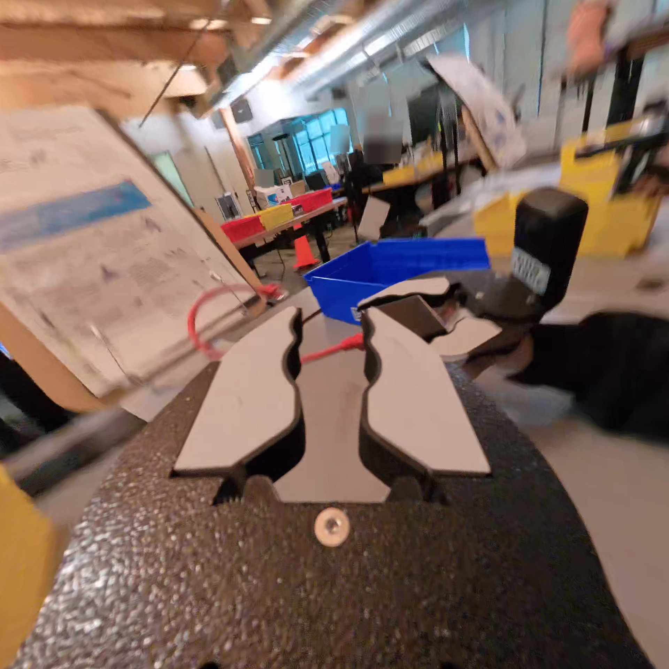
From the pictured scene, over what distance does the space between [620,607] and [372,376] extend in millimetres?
230

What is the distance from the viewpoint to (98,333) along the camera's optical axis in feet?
1.25

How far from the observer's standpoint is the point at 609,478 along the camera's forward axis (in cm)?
23.0

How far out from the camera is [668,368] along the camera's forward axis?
0.23 m

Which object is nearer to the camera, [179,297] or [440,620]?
[440,620]

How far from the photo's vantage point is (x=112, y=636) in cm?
3.8

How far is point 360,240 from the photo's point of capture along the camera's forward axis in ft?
13.52

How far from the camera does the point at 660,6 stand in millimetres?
3774

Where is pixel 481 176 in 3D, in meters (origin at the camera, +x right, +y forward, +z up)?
(1.859, 3.562, 2.010)

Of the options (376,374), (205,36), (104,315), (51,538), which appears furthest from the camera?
(205,36)

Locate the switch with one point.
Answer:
(413,314)

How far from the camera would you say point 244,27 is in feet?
14.82

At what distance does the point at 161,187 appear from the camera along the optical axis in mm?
493

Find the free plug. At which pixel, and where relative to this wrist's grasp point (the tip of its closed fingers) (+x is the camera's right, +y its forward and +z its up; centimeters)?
[270, 290], offset (-13.0, 42.7, 8.0)

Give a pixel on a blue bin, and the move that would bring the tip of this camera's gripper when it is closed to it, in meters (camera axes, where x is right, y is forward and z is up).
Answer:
[380,275], offset (0.116, 0.562, 0.137)

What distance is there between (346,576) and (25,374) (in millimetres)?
905

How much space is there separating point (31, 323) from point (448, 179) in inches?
156.19

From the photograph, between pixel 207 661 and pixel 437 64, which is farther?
pixel 437 64

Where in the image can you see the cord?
[332, 349]

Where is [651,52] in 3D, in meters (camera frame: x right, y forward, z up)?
(1.897, 1.678, 1.687)

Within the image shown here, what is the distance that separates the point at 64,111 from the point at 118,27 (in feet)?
19.11
